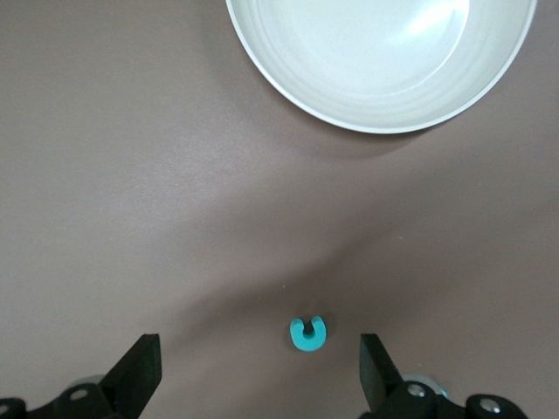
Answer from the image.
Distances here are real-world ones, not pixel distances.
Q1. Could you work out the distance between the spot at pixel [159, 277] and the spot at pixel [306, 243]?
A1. Around 105 millimeters, point to point.

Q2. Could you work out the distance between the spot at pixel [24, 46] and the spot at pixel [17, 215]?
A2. Around 109 millimeters, point to point.

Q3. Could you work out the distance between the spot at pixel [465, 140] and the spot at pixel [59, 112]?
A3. Around 281 millimeters, point to point.

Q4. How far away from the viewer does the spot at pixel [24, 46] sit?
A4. 217 millimeters from the camera.

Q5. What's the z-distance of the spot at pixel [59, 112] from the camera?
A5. Looks like 221 millimeters.

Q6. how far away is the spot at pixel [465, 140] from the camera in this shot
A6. I'd estimate 245 millimeters.

